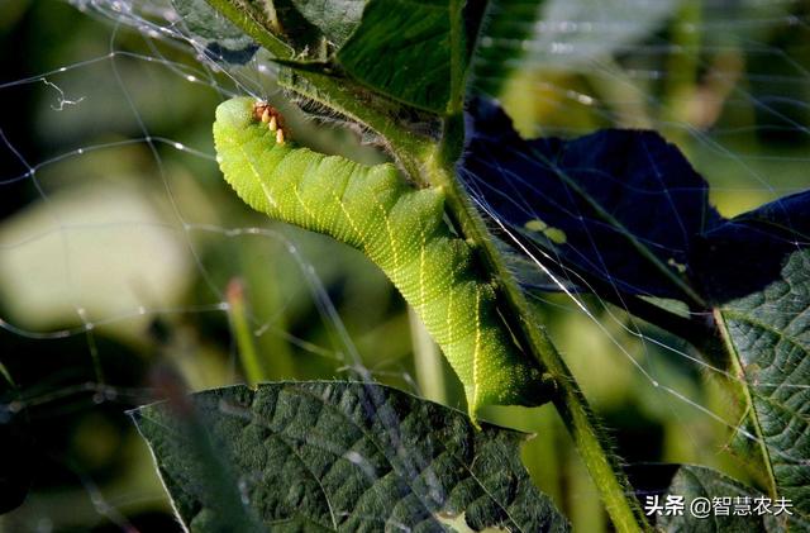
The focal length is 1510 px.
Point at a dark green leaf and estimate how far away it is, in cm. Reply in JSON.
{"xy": [594, 200], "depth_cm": 24.7}
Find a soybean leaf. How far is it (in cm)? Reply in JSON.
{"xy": [347, 462], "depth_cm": 19.1}
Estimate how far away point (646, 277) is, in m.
0.232
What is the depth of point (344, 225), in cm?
21.5
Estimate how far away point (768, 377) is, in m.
0.213
